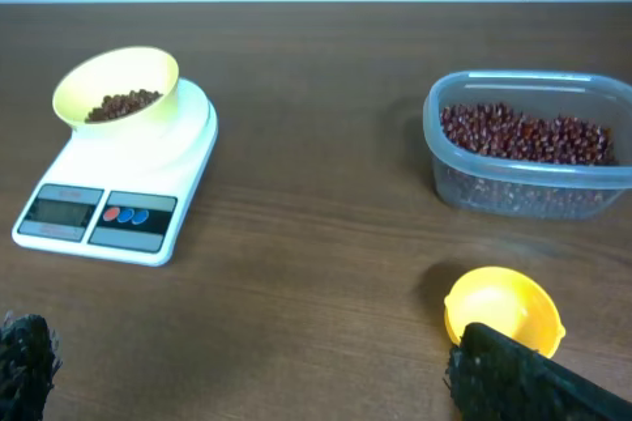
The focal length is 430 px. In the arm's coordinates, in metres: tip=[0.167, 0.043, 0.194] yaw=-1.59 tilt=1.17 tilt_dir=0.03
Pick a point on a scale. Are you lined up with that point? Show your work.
Scale: pixel (106, 209)
Going straight down, the gripper lands: below the picture
Error right in the picture ≈ -0.160 m
Error up in the picture ≈ 0.199 m
Picture right, in the arm's axes = (cos(yaw), sin(yaw)) = (cos(-1.59), sin(-1.59)) = (-0.019, -1.000)
Picture up, in the arm's axes = (-sin(yaw), cos(yaw)) = (1.000, -0.019)
Move = error right × picture right + error up × picture up = -0.160 × (-0.019, -1.000) + 0.199 × (1.000, -0.019) = (0.202, 0.156) m
New position = tip + move = (0.167, 0.043) + (0.202, 0.156) = (0.369, 0.199) m
Length of the move = √(0.202² + 0.156²) = 0.255 m
Lined up (within 0.02 m)? 0.255 ≥ 0.02, so no
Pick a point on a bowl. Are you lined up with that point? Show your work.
Bowl: pixel (498, 298)
Going straight down, the gripper lands: below the picture
Error right in the picture ≈ 0.141 m
Error up in the picture ≈ 0.100 m
Picture right, in the arm's axes = (cos(yaw), sin(yaw)) = (cos(-1.59), sin(-1.59)) = (-0.019, -1.000)
Picture up, in the arm's axes = (-sin(yaw), cos(yaw)) = (1.000, -0.019)
Move = error right × picture right + error up × picture up = 0.141 × (-0.019, -1.000) + 0.100 × (1.000, -0.019) = (0.097, -0.143) m
New position = tip + move = (0.167, 0.043) + (0.097, -0.143) = (0.264, -0.100) m
Length of the move = √(0.097² + (-0.143)²) = 0.173 m
Lined up (within 0.02 m)? 0.173 ≥ 0.02, so no
